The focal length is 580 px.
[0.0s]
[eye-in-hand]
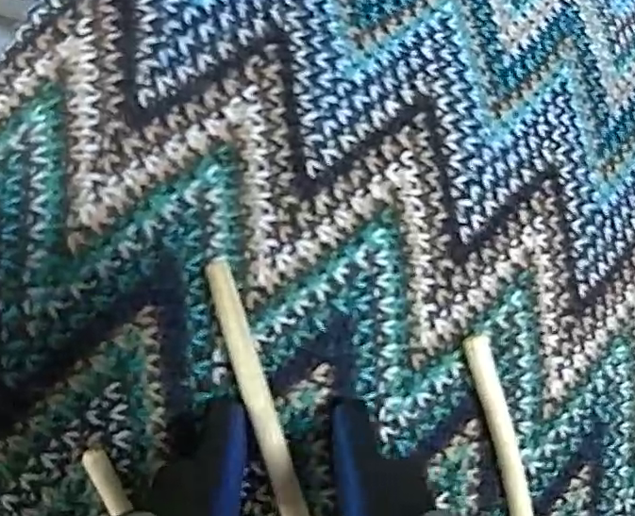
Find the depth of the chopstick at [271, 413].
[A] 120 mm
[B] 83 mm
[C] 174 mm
A

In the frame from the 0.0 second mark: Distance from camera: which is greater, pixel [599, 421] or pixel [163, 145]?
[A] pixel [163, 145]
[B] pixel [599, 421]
B

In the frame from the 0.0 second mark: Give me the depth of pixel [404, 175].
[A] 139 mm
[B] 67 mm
A

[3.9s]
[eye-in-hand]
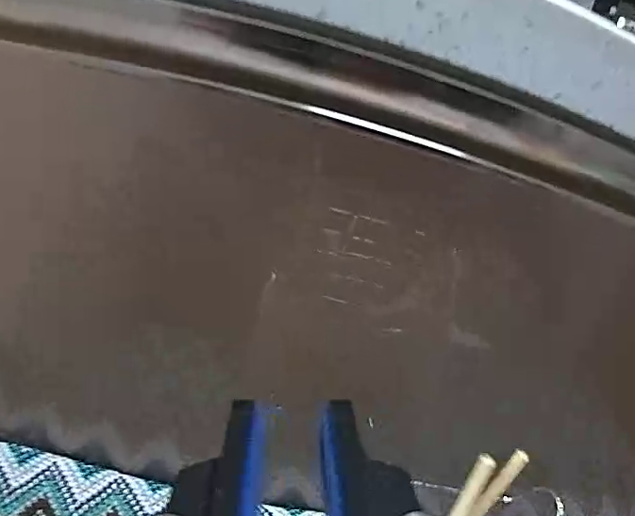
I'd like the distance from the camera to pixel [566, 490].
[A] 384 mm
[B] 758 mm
A

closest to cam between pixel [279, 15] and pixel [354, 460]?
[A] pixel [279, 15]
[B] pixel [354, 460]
B

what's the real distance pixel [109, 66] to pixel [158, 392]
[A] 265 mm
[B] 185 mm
B

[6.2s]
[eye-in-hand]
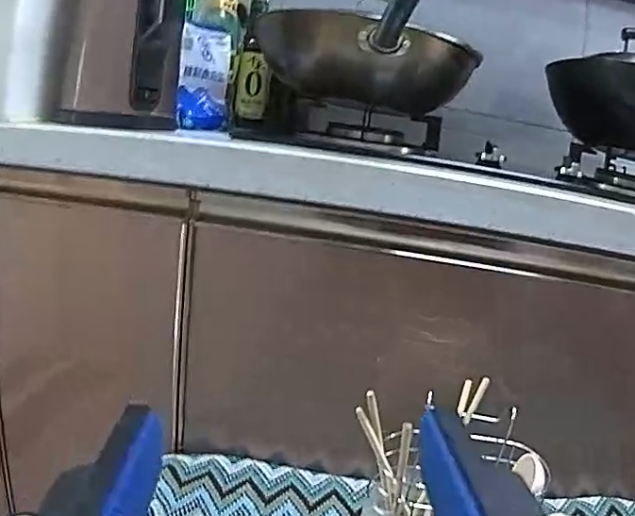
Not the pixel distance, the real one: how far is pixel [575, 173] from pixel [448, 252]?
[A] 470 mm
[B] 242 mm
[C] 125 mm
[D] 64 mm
B

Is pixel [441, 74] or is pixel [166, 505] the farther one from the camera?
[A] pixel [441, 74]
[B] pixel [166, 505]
A

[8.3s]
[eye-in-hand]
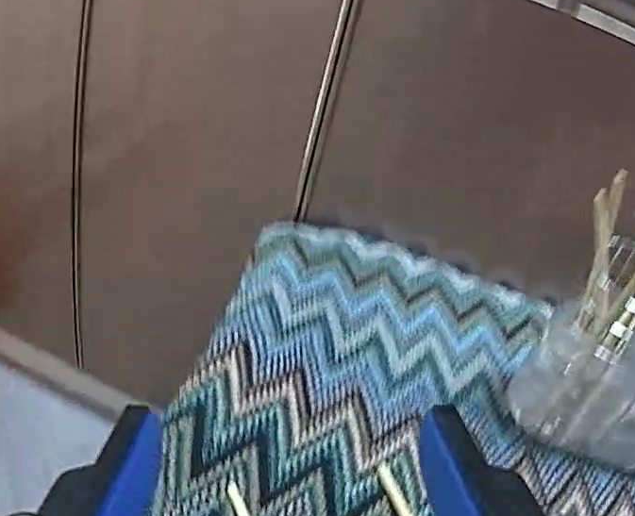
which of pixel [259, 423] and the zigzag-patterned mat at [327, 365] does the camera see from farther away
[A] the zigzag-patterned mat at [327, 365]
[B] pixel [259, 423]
A

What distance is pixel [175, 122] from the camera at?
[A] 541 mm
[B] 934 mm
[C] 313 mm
A

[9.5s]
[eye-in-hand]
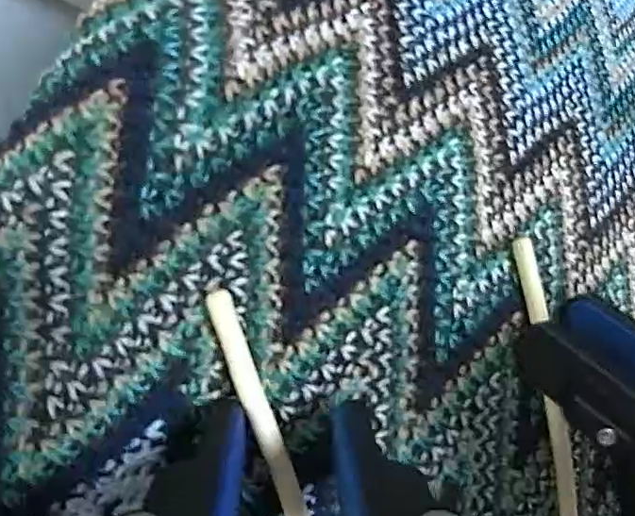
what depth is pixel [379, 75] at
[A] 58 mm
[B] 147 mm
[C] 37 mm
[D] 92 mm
B

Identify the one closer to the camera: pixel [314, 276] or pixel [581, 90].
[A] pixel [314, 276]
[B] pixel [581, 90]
A

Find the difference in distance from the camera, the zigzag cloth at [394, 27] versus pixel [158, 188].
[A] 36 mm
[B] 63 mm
A

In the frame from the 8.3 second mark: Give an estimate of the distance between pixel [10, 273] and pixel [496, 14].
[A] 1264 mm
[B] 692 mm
B

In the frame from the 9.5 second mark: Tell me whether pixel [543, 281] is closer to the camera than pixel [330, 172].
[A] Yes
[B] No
B

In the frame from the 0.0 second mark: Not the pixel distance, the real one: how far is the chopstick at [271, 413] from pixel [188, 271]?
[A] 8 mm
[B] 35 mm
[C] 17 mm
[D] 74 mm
B

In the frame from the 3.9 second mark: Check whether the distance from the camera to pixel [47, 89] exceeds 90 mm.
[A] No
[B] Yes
B

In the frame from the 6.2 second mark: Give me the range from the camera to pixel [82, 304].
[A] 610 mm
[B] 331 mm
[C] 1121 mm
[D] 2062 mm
A

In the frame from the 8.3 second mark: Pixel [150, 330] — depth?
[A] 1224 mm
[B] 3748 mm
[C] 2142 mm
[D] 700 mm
D

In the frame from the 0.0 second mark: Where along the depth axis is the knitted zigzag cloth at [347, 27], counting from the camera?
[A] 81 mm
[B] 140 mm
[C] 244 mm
B

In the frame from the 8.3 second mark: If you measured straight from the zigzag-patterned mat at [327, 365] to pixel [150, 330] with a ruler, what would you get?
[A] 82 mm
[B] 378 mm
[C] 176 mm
B

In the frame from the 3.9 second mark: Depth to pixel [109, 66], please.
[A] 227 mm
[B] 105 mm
A

